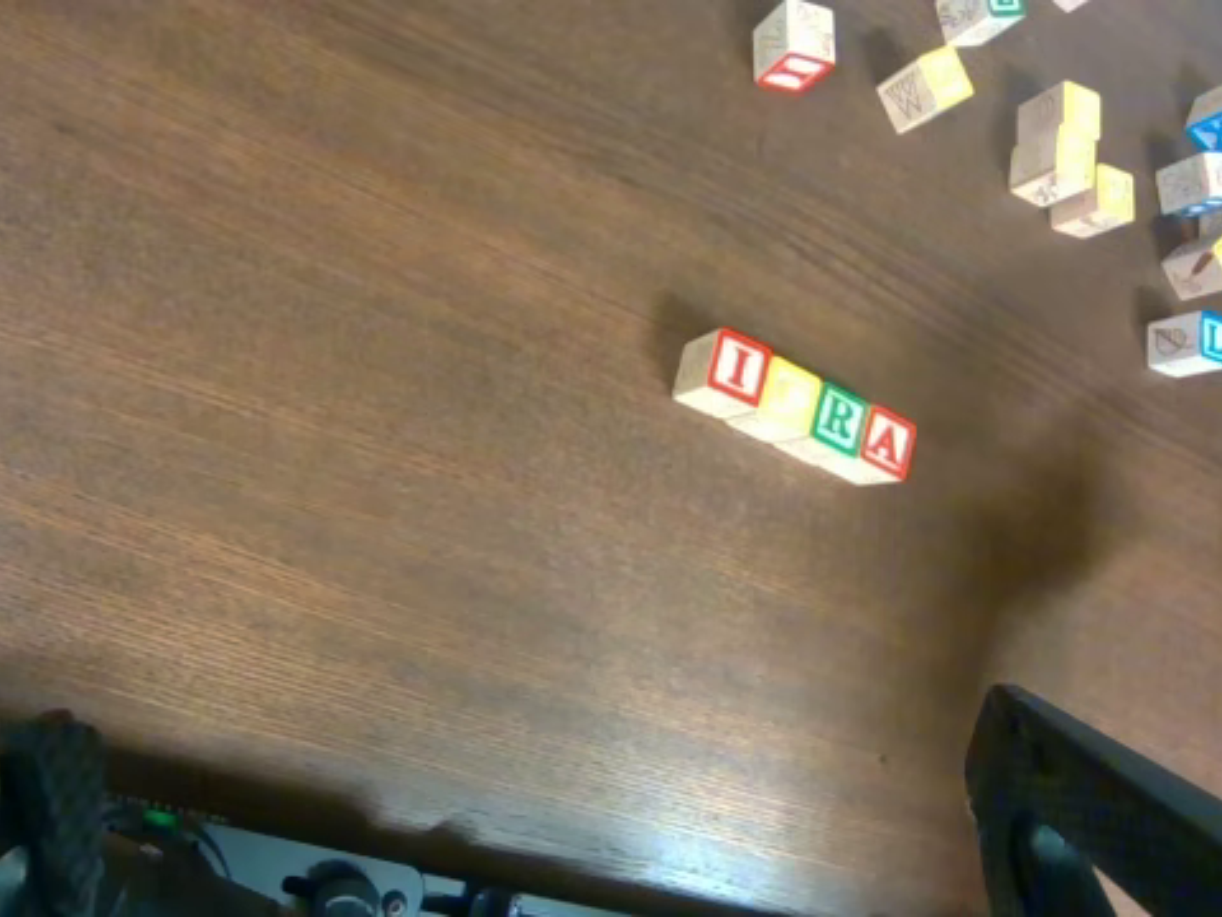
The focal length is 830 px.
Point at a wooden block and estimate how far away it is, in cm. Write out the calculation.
Pixel: (721, 360)
Endpoints: (712, 414), (732, 332)
Size in the image = √((732 − 712)² + (414 − 332)²) = 84 px
True size ≈ 3.9 cm
Depth = focal length × true size ÷ size in the image = 830 × 3.9 ÷ 84 = 38.5 cm
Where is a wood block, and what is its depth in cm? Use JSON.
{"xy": [1207, 266], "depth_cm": 52.4}
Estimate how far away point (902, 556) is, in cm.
44.0
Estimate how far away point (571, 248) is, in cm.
39.1
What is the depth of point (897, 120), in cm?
47.2
